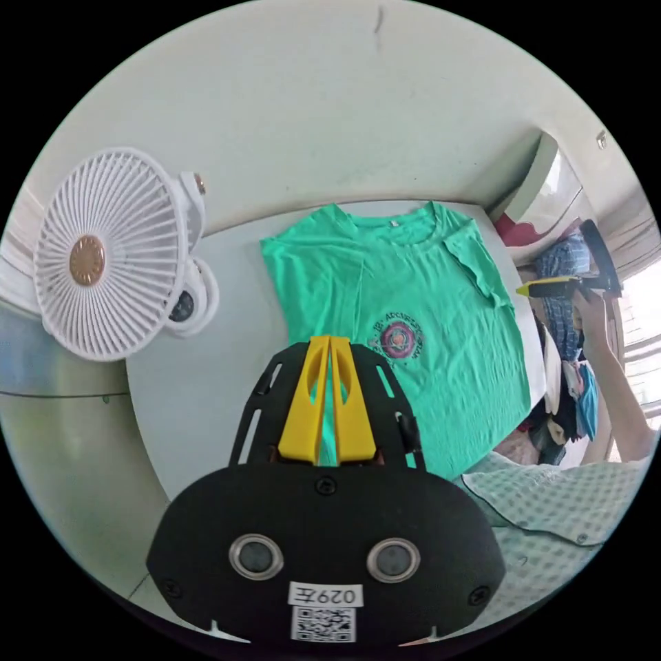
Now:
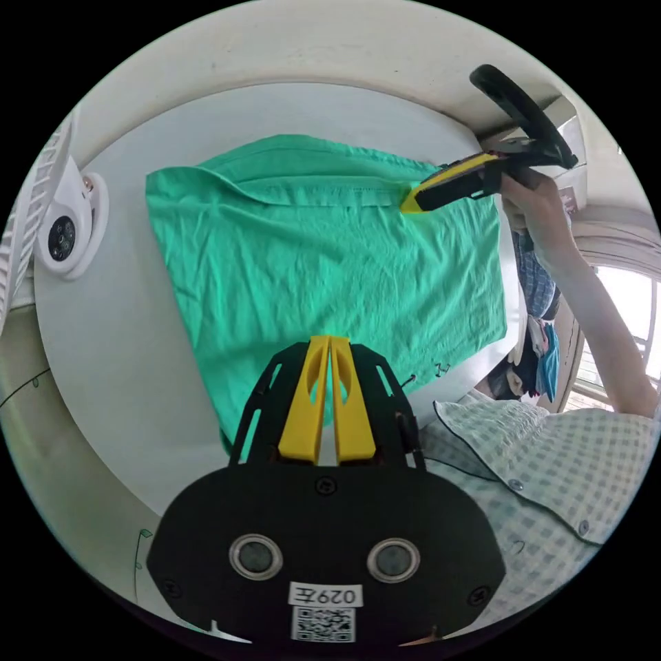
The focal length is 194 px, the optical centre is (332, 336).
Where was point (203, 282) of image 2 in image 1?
hidden
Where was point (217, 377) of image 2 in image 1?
hidden
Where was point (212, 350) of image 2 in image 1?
hidden
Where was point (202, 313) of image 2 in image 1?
hidden
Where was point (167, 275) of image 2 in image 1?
hidden
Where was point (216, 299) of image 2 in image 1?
hidden
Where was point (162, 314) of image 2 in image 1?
hidden
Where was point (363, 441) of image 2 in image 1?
on the gripper
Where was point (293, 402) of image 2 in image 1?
on the gripper
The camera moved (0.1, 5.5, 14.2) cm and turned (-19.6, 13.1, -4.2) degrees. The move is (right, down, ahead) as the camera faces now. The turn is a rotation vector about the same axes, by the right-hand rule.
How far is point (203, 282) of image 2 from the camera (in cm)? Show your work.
Match in image 1: hidden, so can't triangulate
Estimated depth ≈ 16.5 cm
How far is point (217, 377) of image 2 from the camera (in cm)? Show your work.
Match in image 1: hidden, so can't triangulate
Estimated depth ≈ 18.6 cm
